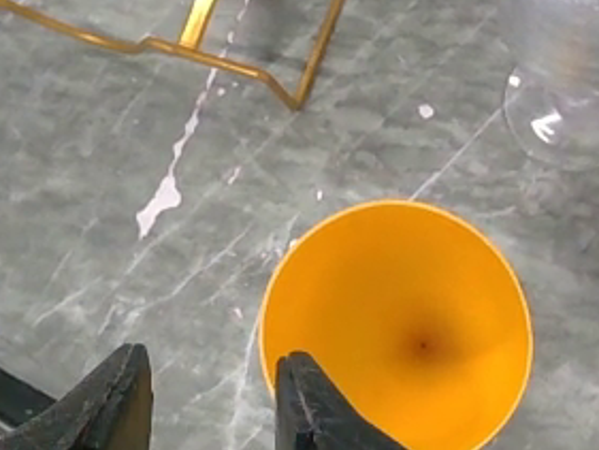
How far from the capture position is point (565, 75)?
28.7cm

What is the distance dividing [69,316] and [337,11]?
0.223m

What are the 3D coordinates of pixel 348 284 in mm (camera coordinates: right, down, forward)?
(17, 22, 307)

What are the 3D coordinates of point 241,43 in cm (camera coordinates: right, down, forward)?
(-3.2, -9.9, 46.5)

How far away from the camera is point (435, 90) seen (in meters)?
0.435

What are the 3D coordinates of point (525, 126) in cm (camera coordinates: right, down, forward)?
(11.0, -4.8, 42.2)

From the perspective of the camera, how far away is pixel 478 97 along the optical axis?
429mm

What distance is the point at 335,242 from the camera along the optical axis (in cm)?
27.8

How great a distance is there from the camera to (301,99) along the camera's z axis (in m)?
0.449

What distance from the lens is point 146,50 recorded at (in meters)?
0.472

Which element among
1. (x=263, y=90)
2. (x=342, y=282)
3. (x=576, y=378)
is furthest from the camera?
(x=263, y=90)

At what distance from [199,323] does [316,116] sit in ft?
0.414

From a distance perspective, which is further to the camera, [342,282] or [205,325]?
[205,325]

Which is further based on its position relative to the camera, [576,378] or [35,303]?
[35,303]

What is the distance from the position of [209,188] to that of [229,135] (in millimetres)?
31

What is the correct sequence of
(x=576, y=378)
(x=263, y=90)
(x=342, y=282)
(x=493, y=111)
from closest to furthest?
(x=342, y=282) → (x=576, y=378) → (x=493, y=111) → (x=263, y=90)

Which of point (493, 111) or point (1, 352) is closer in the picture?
point (493, 111)

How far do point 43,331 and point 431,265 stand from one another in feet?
0.840

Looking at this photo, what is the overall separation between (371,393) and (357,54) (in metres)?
0.197

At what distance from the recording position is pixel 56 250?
1.551 ft

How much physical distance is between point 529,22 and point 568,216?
161 millimetres

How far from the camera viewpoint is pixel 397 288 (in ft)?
1.081

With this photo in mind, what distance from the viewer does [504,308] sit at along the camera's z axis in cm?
27.5
